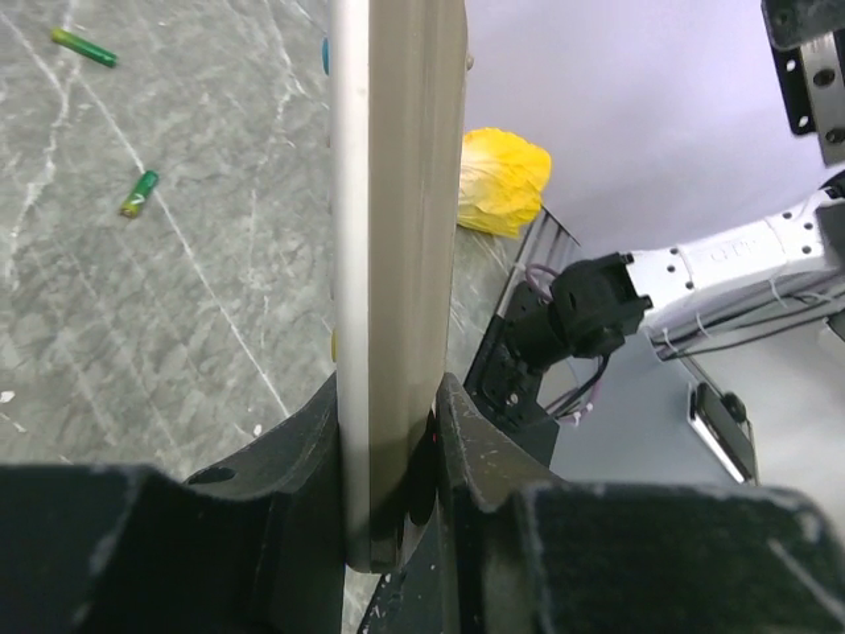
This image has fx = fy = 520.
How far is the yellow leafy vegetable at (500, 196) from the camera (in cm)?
60.2
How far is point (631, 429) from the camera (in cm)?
66.9
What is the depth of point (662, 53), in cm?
60.8
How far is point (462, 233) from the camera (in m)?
0.625
